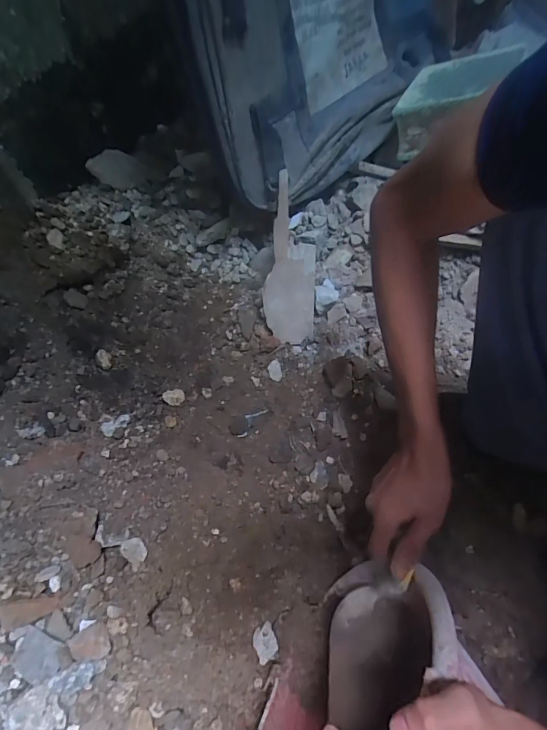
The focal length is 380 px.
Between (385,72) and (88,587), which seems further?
(385,72)

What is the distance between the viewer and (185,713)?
1.477 ft

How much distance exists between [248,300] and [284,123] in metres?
0.285

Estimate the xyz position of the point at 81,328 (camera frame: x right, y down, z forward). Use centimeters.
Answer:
(-35.9, -6.8, 72.1)

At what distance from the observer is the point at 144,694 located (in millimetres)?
451

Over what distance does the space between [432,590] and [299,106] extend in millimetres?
690

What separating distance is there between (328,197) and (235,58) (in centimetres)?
28.6

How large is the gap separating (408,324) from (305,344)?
31.4cm

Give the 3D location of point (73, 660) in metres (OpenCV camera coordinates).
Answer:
(-0.225, 0.331, 0.431)

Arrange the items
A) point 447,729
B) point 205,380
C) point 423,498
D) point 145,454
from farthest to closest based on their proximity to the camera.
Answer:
point 205,380 > point 145,454 > point 423,498 > point 447,729

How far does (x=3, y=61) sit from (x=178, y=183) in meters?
0.293

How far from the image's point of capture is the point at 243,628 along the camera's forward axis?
0.467 metres

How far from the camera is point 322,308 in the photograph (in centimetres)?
65.2

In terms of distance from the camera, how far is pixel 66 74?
63.0 centimetres

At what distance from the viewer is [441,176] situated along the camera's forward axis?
293mm

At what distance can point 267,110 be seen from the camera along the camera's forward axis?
56.0cm

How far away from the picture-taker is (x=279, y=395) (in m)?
0.639

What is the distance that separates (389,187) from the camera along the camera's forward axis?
0.362m

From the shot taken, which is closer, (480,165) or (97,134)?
(480,165)

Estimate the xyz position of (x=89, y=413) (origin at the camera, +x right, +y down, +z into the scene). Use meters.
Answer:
(-0.315, 0.083, 0.660)

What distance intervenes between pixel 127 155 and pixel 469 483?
843 mm

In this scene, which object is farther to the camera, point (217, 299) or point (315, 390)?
point (217, 299)

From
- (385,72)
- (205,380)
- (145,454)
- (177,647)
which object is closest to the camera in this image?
(177,647)
